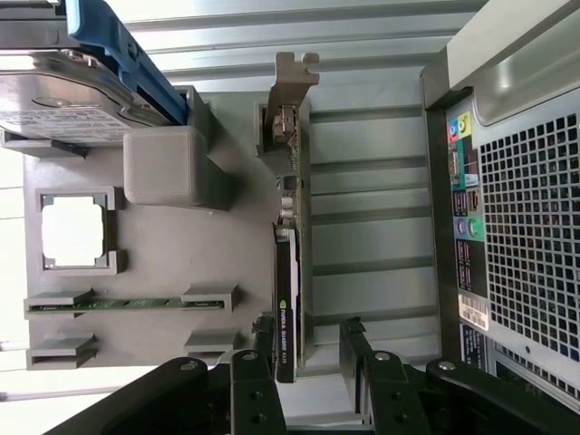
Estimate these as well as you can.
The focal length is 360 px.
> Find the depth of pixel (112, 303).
Around 26.0 centimetres.
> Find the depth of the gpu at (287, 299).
Around 19.9 centimetres.
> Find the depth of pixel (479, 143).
Around 22.1 centimetres.
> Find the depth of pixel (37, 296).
Around 24.9 centimetres.
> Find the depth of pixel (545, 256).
Around 17.4 centimetres.
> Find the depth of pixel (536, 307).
Around 18.3 centimetres.
